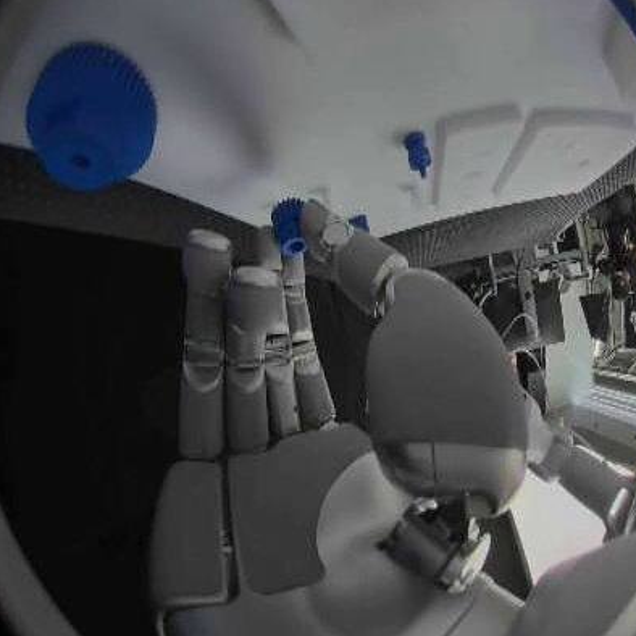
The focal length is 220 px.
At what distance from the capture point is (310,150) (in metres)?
0.110

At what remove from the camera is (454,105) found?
75mm

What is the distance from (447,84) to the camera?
0.064m

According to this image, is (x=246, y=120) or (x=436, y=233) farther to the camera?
(x=436, y=233)

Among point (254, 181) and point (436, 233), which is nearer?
point (254, 181)

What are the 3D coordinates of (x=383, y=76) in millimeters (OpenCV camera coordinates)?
(25, -80, 65)

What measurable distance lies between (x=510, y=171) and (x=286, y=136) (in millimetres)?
174

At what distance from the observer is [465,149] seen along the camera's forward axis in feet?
0.322

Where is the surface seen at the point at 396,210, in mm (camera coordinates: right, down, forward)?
(79, -88, 201)

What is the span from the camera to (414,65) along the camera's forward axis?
0.058 m

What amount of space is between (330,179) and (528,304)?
1.306 m

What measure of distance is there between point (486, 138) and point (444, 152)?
0.028 metres

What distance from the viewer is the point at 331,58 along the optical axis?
2.28 inches

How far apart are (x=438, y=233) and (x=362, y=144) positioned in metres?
0.242

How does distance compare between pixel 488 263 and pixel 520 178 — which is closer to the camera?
pixel 520 178

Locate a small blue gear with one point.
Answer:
(291,223)

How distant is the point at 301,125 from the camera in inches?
3.58

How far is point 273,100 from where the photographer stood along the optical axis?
0.245 feet
